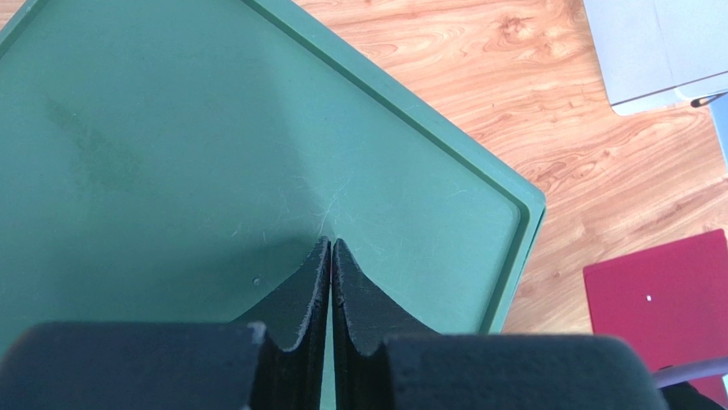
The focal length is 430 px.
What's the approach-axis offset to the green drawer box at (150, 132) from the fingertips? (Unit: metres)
0.019 metres
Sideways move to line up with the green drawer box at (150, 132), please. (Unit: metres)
0.056 metres to the left
